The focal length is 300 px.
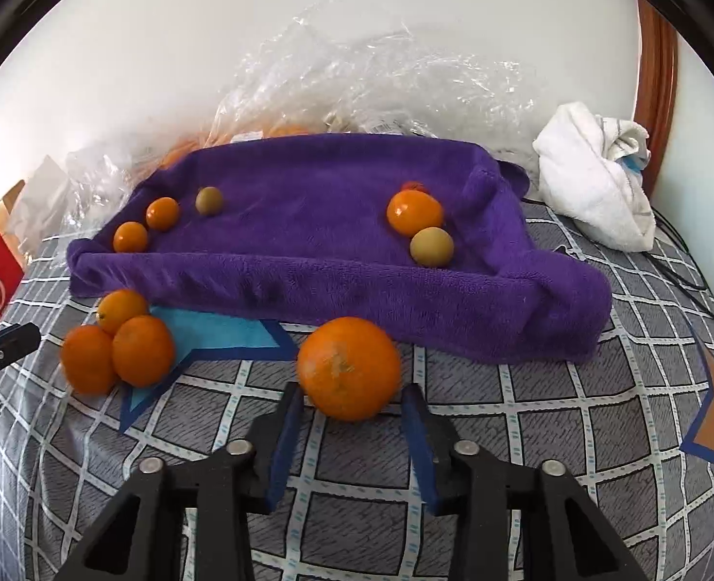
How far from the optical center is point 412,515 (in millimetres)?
88

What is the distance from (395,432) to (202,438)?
0.087m

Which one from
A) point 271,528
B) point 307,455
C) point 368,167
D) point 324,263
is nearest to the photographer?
point 271,528

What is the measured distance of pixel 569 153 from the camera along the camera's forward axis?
20.5 cm

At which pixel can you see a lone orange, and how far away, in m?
[349, 368], 0.101 m

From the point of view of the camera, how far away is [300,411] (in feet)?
0.329

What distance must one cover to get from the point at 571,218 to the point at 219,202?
1.045ft

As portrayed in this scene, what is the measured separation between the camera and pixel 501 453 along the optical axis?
10.0 centimetres

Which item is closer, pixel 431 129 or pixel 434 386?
pixel 434 386

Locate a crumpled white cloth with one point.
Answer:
(595,178)

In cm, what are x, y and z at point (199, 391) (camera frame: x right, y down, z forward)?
(-8.0, 4.9, 13.0)

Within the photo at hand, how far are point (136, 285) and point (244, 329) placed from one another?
9.2cm

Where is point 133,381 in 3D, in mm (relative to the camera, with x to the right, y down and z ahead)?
(-117, 45, 120)

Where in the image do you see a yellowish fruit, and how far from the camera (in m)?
(431, 246), 0.166 m

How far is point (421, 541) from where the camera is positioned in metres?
0.079

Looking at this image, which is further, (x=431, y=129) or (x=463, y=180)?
(x=431, y=129)

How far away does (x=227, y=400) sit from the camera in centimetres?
12.6

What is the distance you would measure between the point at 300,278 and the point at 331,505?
0.099 meters

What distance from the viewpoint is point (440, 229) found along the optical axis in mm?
170

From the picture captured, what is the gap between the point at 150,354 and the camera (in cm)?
12.3

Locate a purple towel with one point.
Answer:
[298,275]
